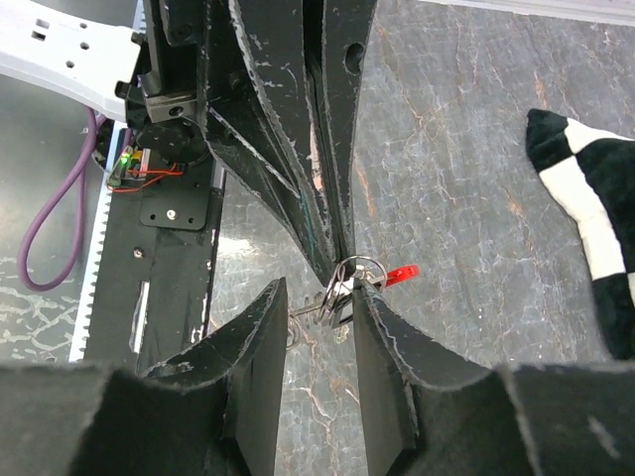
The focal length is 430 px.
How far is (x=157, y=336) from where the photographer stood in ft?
1.434

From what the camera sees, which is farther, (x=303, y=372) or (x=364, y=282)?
(x=303, y=372)

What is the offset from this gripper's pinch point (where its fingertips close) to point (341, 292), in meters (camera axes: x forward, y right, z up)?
(0.009, 0.008, -0.003)

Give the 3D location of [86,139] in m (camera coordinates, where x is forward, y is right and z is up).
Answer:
(0.464, -0.248, 0.106)

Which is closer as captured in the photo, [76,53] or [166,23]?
[166,23]

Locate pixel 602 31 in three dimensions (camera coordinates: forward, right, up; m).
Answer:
(0.553, 0.375, 0.272)

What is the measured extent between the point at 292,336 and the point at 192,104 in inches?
12.57

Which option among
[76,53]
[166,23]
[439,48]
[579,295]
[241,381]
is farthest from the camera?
[439,48]

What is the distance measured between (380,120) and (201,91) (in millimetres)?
377

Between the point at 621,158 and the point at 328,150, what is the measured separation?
418 mm

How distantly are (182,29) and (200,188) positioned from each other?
0.344 metres

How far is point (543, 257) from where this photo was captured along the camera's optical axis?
48.3 centimetres

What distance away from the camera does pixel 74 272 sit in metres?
0.445

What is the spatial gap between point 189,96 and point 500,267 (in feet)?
1.349

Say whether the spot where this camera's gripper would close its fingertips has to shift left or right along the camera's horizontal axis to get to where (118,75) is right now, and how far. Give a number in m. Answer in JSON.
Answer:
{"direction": "left", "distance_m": 0.153}

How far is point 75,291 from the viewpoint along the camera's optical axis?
1.445ft

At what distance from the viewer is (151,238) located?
0.454 meters

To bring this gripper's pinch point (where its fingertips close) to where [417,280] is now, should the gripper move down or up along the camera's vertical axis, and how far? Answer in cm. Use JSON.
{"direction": "down", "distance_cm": 2.9}

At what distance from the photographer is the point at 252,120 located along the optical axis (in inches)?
6.24

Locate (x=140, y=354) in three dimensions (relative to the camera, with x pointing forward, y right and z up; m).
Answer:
(0.432, -0.178, -0.117)

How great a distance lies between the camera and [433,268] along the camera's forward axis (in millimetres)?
472

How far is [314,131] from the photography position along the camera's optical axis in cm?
13.7

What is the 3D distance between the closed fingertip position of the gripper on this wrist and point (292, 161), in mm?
44

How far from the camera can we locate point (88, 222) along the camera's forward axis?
1.500 ft

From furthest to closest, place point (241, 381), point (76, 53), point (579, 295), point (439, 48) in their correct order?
point (439, 48)
point (579, 295)
point (76, 53)
point (241, 381)

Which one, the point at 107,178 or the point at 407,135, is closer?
the point at 107,178
